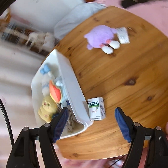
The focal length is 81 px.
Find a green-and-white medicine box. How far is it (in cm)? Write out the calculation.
Location: (96, 109)
Edge pixels: (95, 97), (98, 120)
Span in pixels = √((98 - 95)² + (120 - 97)²) = 23 px
True span ≈ 6.5 cm
Distance = focal length · true span / span in pixels = 81 · 6.5 / 23 = 22.9 cm
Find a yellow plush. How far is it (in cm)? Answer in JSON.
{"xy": [47, 108], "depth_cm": 26.9}
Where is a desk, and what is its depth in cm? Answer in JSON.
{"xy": [136, 73], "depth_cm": 21.4}
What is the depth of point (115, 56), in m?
0.257
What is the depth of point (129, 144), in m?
0.185
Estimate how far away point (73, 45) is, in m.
0.378
